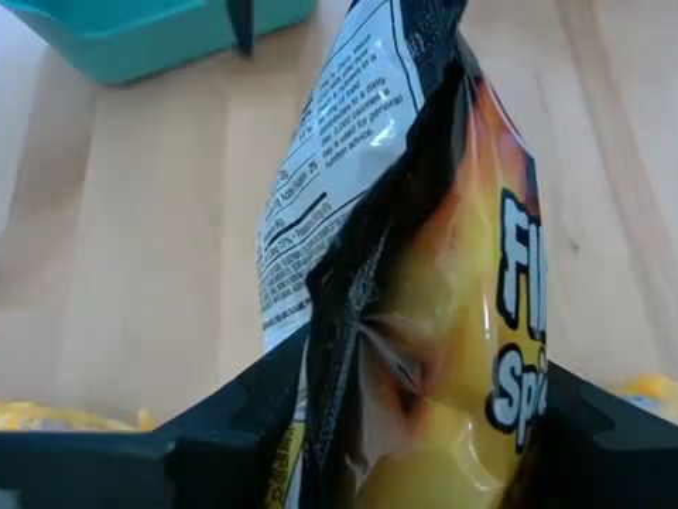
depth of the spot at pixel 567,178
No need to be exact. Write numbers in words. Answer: Twenty-eight centimetres.
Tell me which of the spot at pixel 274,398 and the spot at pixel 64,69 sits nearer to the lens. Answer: The spot at pixel 274,398.
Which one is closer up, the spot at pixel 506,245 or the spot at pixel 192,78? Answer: The spot at pixel 506,245.
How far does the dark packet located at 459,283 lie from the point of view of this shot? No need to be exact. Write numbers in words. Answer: Six centimetres.
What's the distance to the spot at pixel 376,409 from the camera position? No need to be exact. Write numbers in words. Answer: Seven centimetres.
